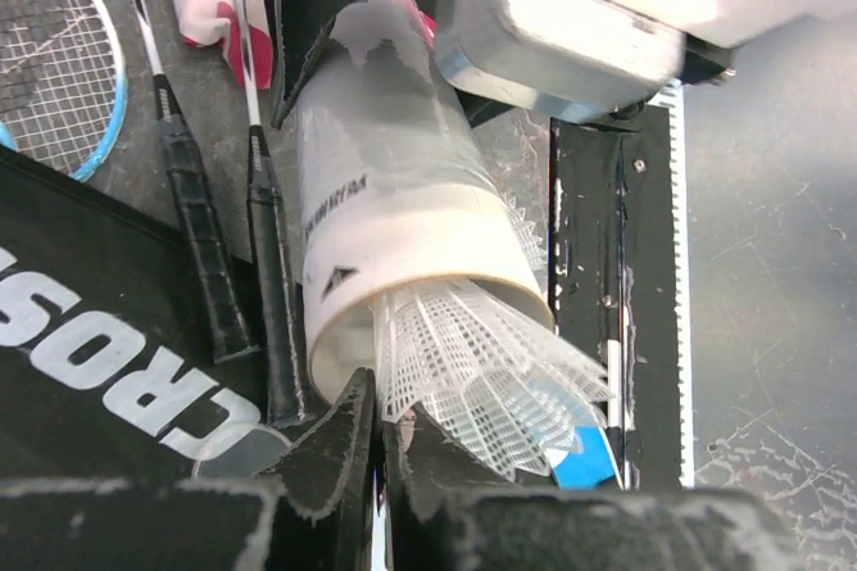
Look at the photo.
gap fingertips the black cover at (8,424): 27.5 centimetres
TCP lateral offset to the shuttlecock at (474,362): 2.2 centimetres right
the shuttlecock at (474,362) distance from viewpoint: 12.5 centimetres
